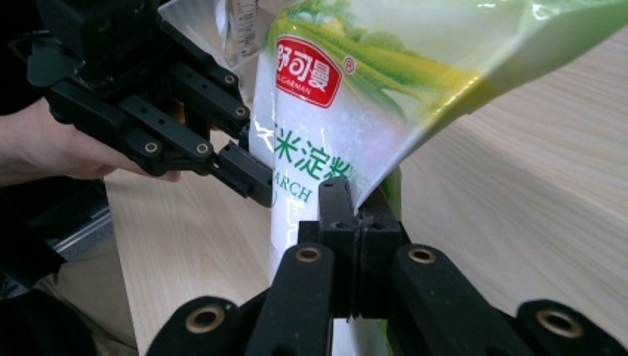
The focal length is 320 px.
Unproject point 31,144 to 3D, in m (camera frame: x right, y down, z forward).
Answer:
(-0.184, -0.022, 0.209)

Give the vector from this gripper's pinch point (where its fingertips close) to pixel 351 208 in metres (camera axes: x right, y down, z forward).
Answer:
(0.001, 0.001, -0.027)

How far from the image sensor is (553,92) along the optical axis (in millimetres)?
279

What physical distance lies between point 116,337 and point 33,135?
258mm

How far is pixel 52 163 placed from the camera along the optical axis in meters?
0.21

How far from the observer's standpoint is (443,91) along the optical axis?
75 millimetres

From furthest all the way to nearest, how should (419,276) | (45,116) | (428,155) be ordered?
1. (428,155)
2. (45,116)
3. (419,276)

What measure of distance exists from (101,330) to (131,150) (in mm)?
312

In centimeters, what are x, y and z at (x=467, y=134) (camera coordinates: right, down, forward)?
(13.2, -3.7, 27.6)

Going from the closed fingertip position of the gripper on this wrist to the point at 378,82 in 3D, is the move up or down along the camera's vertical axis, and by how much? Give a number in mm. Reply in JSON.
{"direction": "up", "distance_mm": 33}

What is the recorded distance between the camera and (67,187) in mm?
1119

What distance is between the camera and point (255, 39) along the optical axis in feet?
1.24

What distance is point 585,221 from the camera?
0.683ft

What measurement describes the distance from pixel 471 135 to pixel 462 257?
112 mm

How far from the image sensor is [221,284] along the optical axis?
251 millimetres

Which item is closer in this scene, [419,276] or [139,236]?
[419,276]

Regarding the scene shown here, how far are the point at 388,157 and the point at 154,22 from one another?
15.9cm

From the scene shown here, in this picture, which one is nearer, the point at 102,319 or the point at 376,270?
the point at 376,270

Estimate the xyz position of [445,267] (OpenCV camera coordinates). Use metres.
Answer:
(0.026, 0.018, 0.065)

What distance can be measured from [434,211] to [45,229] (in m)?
1.45

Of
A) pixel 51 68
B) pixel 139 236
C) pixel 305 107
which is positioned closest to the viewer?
pixel 305 107

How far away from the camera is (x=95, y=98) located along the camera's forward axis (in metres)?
0.15

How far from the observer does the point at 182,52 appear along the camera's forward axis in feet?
0.60

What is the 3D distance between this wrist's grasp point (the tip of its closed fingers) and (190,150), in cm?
8.3

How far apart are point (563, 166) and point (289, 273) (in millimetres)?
256

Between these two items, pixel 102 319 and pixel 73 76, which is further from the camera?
pixel 102 319

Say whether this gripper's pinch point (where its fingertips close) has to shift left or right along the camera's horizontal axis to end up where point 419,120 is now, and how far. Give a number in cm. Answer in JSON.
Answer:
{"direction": "right", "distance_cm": 1.7}
